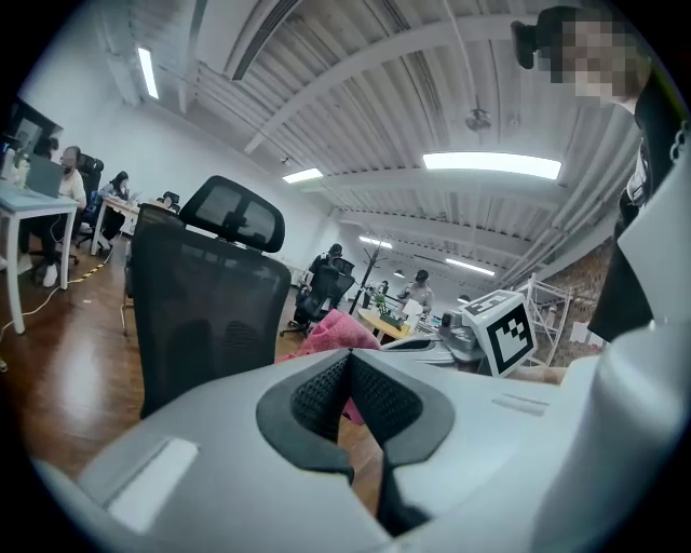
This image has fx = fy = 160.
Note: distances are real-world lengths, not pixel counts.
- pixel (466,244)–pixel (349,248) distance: 3.23 m.
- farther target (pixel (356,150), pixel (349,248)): Pixel (349,248).
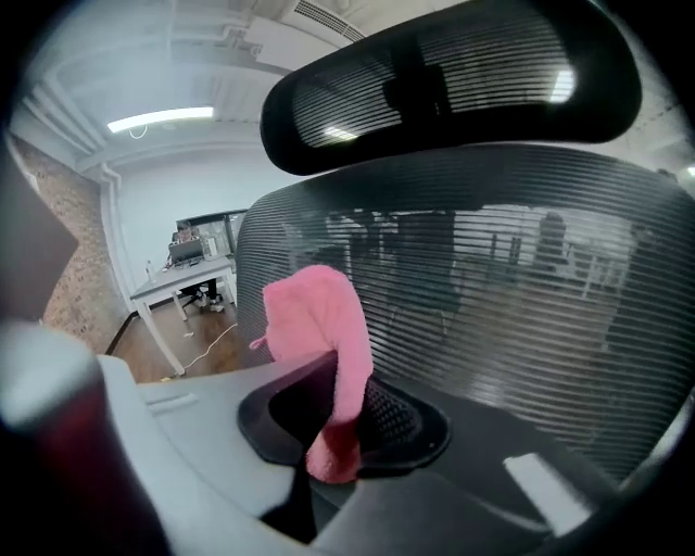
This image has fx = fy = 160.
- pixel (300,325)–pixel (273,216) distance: 0.15 m.
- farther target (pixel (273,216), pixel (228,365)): Pixel (228,365).
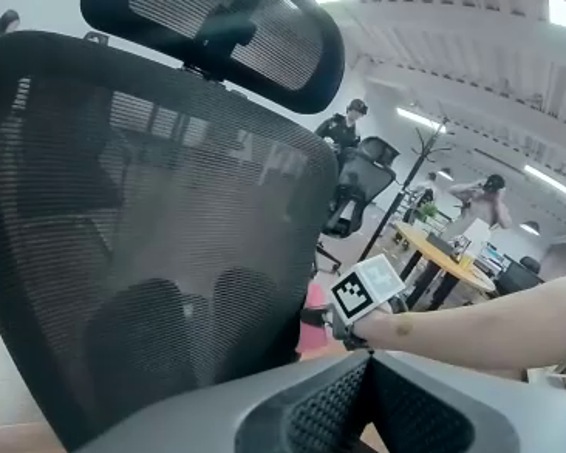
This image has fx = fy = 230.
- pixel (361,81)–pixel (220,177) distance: 4.96 m.
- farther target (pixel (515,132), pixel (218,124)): Pixel (515,132).
